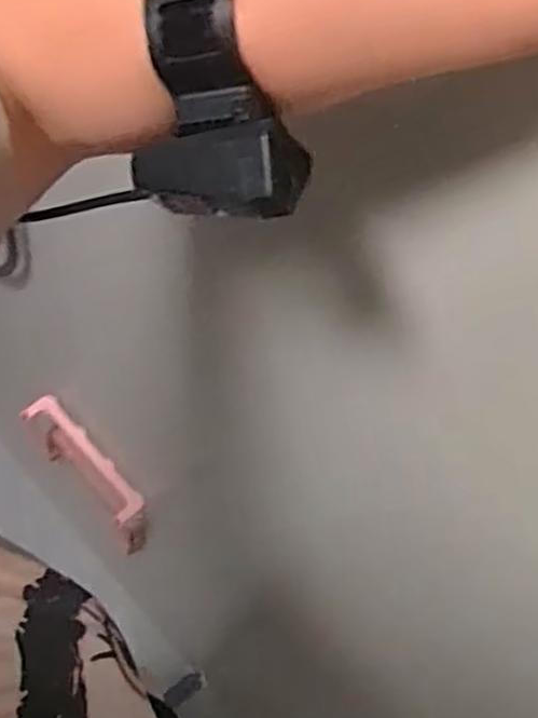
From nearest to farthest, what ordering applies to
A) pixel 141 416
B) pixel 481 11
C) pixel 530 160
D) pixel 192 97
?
pixel 481 11
pixel 192 97
pixel 530 160
pixel 141 416

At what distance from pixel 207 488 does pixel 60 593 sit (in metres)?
0.765

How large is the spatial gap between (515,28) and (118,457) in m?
0.926

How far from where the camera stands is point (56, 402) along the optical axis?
114.3 centimetres

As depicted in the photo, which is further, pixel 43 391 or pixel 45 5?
pixel 43 391

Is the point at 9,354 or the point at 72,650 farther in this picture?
the point at 9,354

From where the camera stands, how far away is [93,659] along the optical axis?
1.130ft

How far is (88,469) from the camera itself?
3.738 ft

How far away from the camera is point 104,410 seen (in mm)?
1114

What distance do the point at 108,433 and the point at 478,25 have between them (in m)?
0.909

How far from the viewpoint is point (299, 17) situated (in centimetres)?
30.8

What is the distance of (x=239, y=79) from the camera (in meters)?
0.320

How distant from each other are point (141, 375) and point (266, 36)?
0.798 m

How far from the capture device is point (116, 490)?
3.693 ft

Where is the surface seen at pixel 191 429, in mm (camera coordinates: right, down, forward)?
(-104, 94, 1090)

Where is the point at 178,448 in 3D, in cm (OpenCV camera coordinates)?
(-12.3, 12.2, 110.4)

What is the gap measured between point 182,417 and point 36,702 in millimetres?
789

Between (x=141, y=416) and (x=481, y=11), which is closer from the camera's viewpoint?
(x=481, y=11)

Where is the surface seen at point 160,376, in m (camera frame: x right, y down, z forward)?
(-0.142, 0.024, 1.074)

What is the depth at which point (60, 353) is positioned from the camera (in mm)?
1093

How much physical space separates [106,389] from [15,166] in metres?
0.752

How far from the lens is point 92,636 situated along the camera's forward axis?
0.352 meters

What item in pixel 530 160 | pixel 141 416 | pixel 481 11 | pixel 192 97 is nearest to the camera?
pixel 481 11
